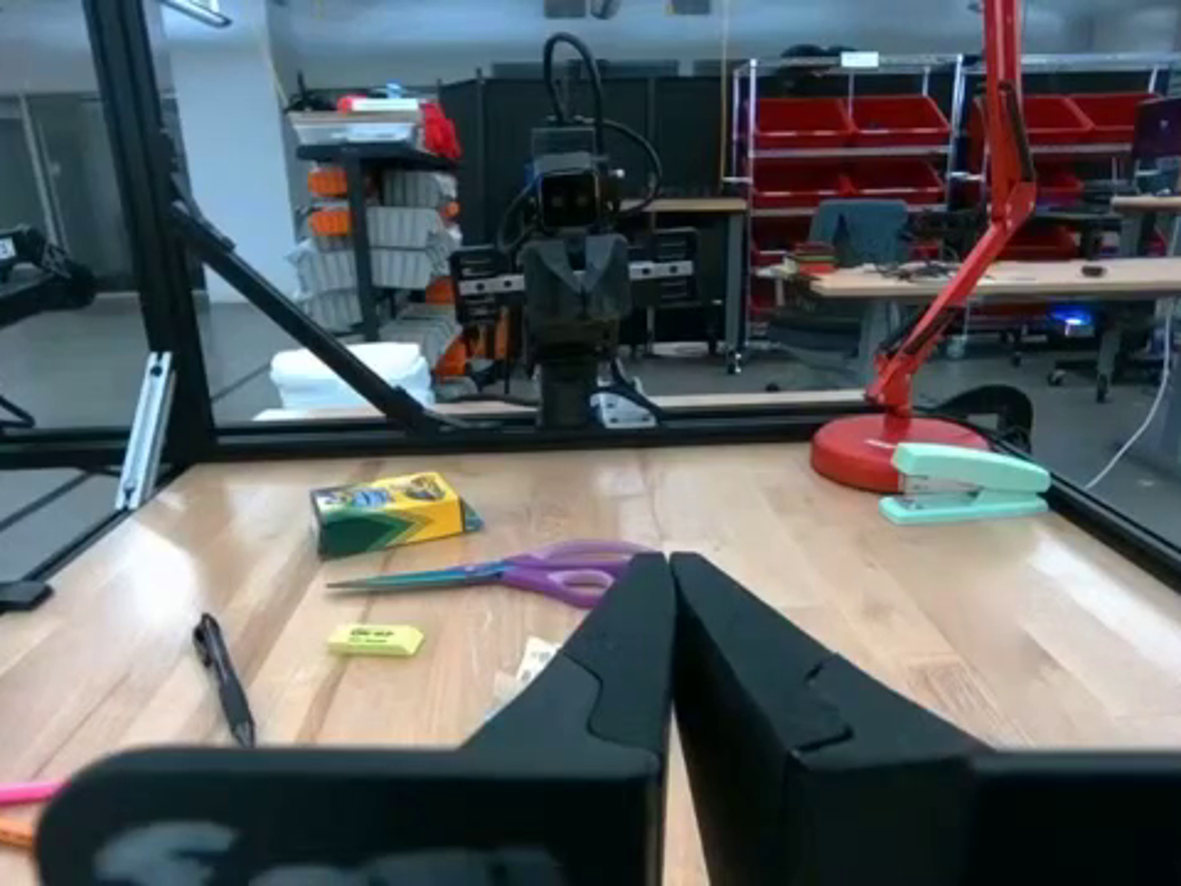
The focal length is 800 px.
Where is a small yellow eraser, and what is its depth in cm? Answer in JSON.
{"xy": [355, 638], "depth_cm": 44.7}
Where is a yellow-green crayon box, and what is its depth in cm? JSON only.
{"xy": [389, 513], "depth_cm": 56.1}
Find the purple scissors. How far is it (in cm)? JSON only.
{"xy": [569, 569], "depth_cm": 52.0}
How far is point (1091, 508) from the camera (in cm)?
56.0
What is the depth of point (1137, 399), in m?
3.73
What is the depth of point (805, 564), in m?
0.53
